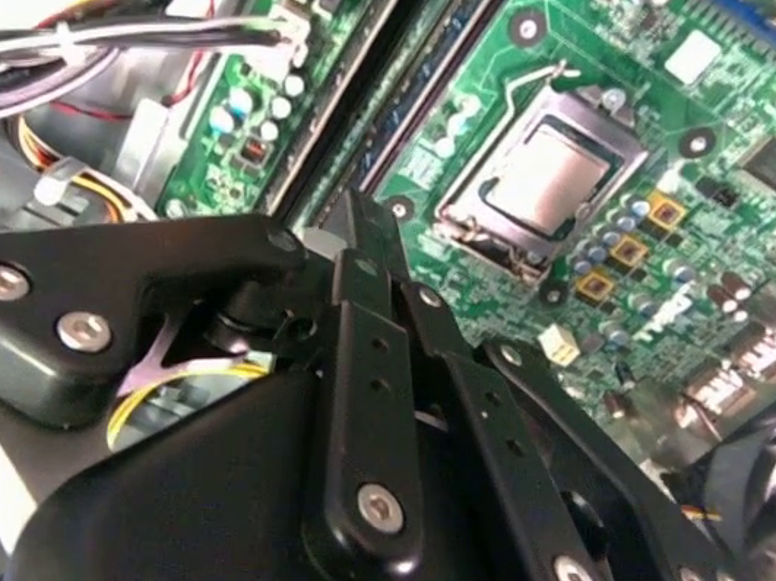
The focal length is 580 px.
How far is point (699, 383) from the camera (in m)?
0.25
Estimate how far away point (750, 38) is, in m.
0.18
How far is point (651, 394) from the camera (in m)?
0.26
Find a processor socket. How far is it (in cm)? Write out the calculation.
Pixel: (531, 190)
Edge pixels: (474, 252), (602, 110)
Apparent size = sqrt((602 - 474)^2 + (252 - 110)^2) = 191 px
Actual size ≈ 6.6 cm
Depth = focal length * actual size / apparent size = 580 * 6.6 / 191 = 20.0 cm
